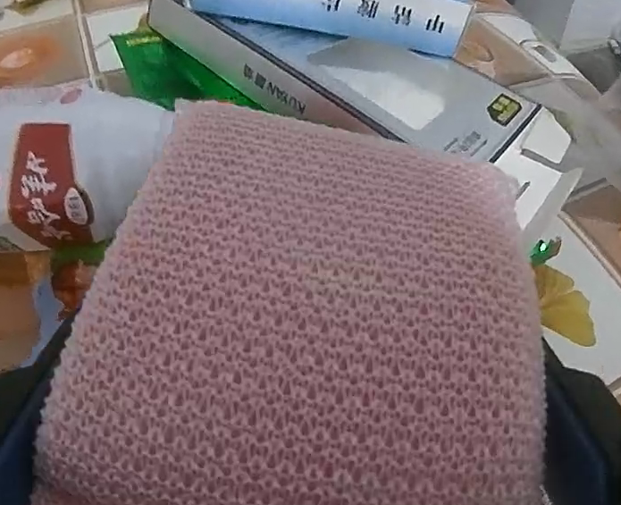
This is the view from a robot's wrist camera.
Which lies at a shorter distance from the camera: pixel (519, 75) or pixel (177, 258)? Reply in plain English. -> pixel (177, 258)
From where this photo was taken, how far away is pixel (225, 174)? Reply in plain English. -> Estimated at 3.8in.
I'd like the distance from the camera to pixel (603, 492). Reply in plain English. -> Pixel (603, 492) sits about 2.6in away.
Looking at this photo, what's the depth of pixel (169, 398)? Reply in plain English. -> Roughly 3.0in.
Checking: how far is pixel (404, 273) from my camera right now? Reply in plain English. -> The camera is 3.5in from pixel (404, 273).
